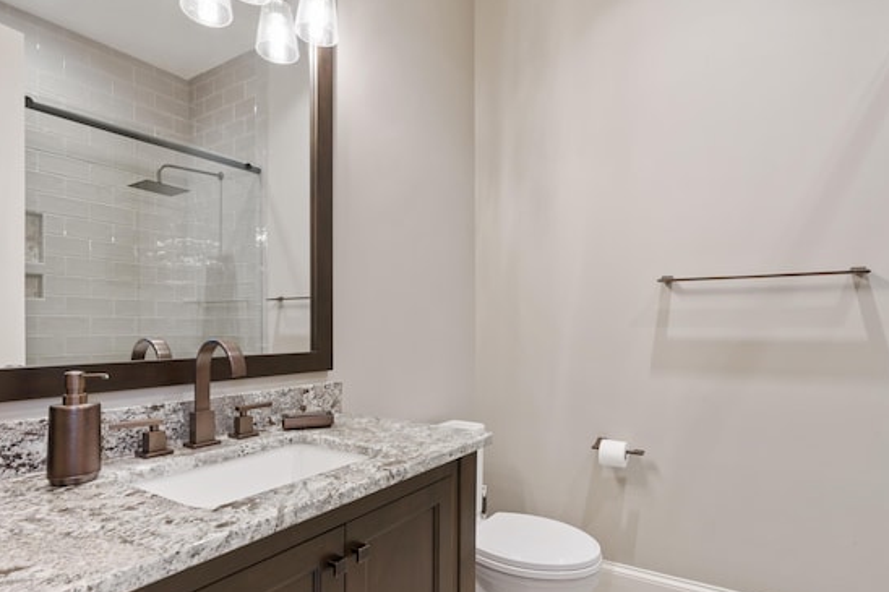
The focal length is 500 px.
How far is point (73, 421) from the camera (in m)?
0.88
